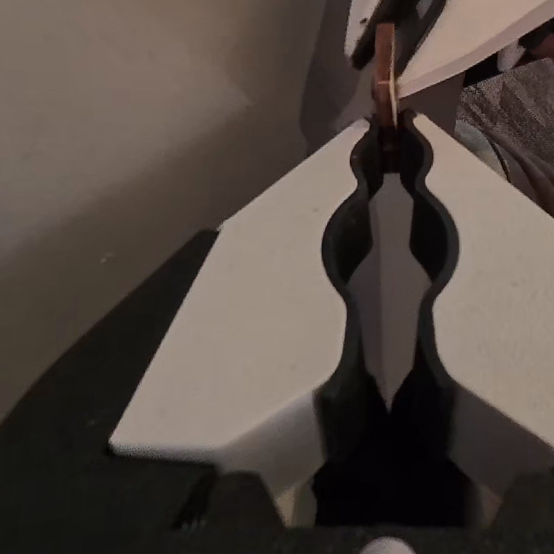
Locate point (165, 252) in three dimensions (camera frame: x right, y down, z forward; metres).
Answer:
(-0.022, -0.006, 0.125)

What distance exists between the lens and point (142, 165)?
0.404 feet

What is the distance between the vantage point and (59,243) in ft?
0.372

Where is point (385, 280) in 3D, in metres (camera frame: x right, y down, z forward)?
(0.032, 0.001, 0.163)

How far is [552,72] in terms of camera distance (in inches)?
66.33

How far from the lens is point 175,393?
77 mm

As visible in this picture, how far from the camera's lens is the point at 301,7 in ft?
0.503

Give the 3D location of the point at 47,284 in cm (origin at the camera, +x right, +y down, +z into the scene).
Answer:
(-3.9, 0.0, 11.2)

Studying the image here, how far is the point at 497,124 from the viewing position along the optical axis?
4.669 feet

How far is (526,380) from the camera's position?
0.228 ft

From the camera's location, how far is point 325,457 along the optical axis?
78mm

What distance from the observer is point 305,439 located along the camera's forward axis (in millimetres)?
73
